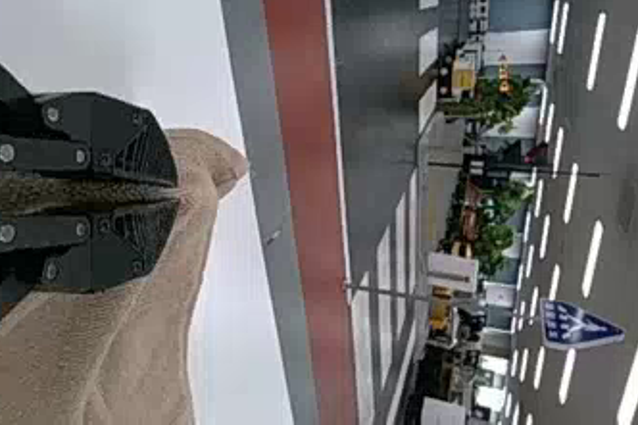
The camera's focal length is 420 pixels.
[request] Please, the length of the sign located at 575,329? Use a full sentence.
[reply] In real life, the sign located at 575,329 is about 0.47 m long.
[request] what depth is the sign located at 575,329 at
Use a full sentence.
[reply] Seen from the camera, the sign located at 575,329 lies at a depth of 2.83 m.
